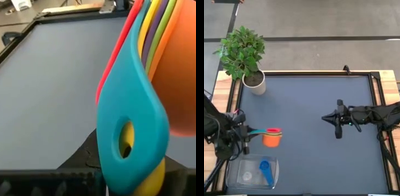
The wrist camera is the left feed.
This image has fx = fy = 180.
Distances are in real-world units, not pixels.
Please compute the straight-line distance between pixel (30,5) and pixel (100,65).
roughly 3836 millimetres
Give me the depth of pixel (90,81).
roughly 451 millimetres
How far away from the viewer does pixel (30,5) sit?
roughly 3624 millimetres
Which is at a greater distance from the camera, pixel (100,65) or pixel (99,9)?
pixel (99,9)
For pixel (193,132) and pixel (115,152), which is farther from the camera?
pixel (193,132)
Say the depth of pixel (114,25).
roughly 659 millimetres
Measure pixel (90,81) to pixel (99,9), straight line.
roughly 428 millimetres
